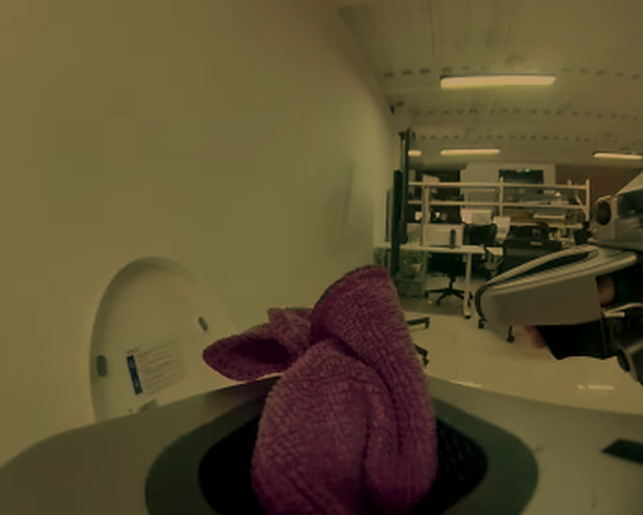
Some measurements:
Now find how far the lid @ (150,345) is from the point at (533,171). 4.56 m
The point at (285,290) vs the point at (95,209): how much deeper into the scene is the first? 0.79 m
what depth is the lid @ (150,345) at 0.53 m
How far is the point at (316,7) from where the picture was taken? 1.42 m
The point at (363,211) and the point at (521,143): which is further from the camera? the point at (521,143)
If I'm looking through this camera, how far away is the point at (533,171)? 3.25 m
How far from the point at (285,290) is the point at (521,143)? 4.13 m
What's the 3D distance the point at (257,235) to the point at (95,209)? 0.64 m
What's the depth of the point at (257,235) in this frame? 1.13 m
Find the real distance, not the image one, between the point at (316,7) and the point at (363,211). 1.61 m
